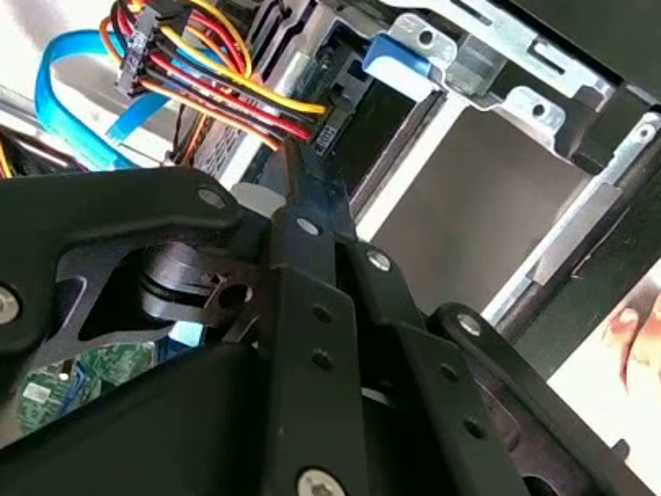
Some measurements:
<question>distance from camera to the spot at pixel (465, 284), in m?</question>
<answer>0.231 m.</answer>
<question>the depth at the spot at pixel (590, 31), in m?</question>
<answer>0.144 m.</answer>
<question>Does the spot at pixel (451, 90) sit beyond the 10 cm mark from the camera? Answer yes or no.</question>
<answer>Yes.</answer>
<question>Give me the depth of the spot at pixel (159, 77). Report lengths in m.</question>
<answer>0.154 m.</answer>
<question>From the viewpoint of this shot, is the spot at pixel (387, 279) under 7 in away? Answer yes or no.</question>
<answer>Yes.</answer>
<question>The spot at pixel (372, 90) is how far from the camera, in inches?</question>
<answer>6.4 in.</answer>
